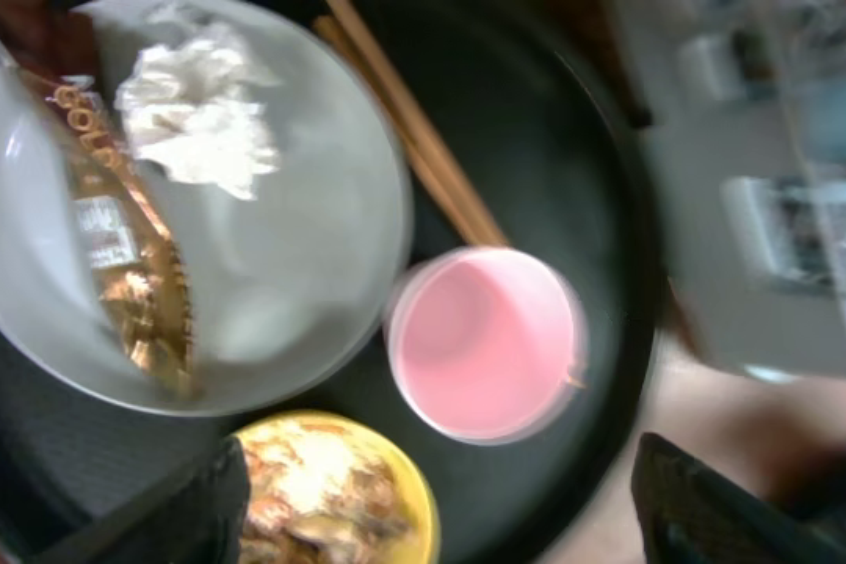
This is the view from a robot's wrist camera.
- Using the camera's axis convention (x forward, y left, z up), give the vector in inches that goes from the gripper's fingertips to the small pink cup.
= 6.7, -0.9, 0.5
